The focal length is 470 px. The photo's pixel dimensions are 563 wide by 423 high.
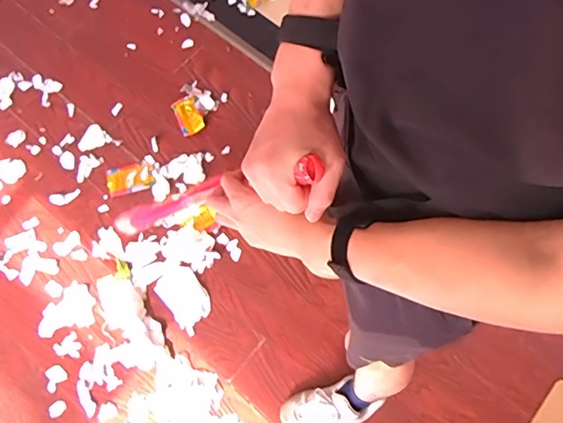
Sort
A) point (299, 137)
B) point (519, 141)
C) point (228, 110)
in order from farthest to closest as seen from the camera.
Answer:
point (228, 110), point (299, 137), point (519, 141)

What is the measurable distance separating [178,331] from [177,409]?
0.20 m

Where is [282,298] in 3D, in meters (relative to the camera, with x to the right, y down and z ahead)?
(0.003, 0.246, 1.344)

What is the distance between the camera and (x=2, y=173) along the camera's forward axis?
1460 millimetres

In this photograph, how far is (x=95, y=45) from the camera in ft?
5.35

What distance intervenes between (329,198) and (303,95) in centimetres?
8.9

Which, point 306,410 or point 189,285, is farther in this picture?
point 189,285

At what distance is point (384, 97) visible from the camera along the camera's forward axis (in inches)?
13.07

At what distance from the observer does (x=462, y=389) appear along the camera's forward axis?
1.24 m

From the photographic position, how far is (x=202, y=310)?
130.8cm

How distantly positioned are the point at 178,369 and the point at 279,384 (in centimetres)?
26.5

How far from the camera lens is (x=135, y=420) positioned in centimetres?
119.6

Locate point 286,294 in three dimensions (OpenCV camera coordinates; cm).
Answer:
(1.3, 23.5, 135.0)

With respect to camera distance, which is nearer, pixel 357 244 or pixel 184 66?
pixel 357 244

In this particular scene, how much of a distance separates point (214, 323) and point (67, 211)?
0.56 meters

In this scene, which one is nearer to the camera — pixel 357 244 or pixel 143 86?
pixel 357 244

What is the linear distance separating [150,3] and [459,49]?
5.433 feet

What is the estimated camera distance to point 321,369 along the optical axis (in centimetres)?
123.3

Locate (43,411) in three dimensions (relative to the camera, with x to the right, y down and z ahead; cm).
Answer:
(-60.3, 50.7, 120.4)

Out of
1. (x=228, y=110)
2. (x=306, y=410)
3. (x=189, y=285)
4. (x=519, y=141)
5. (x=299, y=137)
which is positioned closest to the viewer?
(x=519, y=141)

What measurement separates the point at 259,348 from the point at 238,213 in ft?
2.79

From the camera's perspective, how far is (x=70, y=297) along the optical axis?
131.2 centimetres

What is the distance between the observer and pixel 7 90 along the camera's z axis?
1.56 meters
